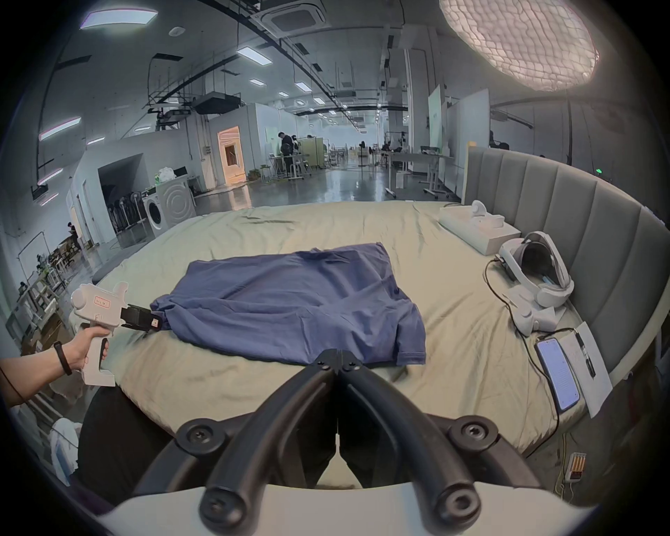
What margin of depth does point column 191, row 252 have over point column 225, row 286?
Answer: 209 mm.
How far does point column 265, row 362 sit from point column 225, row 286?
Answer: 262 mm.
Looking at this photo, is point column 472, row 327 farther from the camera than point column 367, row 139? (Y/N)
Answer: N.
